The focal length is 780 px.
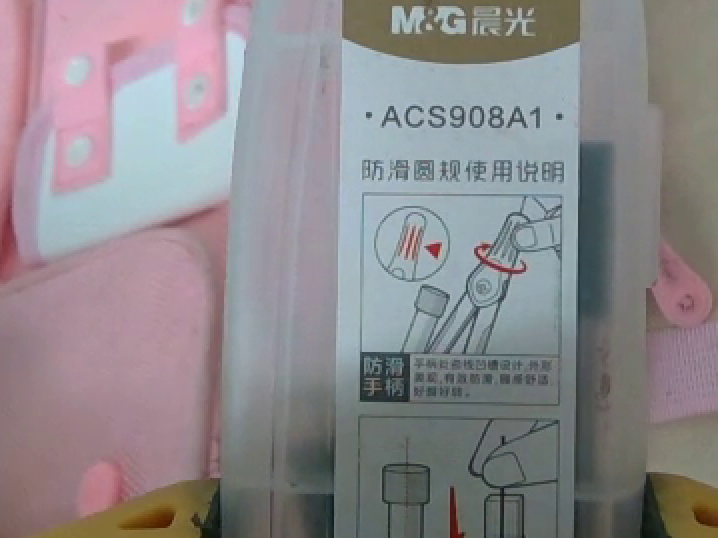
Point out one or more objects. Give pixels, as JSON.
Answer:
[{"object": "clear supply case", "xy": [465, 221]}]

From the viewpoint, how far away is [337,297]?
0.265 feet

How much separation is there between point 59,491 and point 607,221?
0.21 meters

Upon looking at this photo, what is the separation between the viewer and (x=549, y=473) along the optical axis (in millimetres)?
74

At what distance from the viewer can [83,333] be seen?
0.25m

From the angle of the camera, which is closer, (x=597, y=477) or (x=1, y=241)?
(x=597, y=477)

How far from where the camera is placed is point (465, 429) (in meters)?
0.07

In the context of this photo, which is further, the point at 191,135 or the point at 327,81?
the point at 191,135

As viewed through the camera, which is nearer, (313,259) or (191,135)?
(313,259)

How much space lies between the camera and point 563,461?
0.07 metres

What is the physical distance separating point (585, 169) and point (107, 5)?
10.97 inches

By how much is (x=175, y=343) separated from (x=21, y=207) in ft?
0.36

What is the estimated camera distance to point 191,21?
10.82 inches

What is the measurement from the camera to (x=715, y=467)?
198 millimetres

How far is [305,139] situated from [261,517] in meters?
0.04

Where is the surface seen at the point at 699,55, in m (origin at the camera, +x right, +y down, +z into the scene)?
(0.106, -0.067, 0.232)

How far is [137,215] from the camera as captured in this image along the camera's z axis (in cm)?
26.9

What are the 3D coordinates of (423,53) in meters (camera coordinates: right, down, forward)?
(0.007, -0.023, 0.082)
